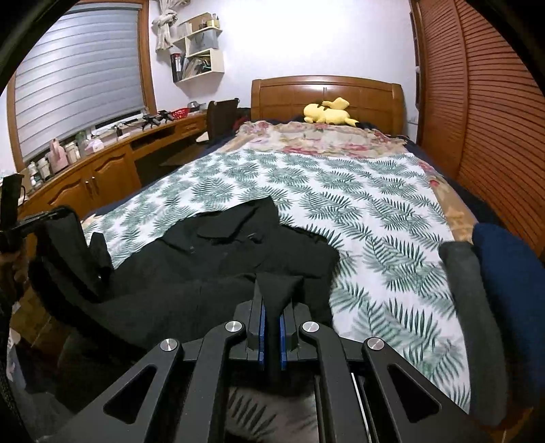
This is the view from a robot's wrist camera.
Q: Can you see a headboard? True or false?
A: true
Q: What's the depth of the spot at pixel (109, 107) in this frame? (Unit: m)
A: 1.20 m
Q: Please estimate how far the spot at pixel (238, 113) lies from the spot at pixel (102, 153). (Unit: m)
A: 1.19 m
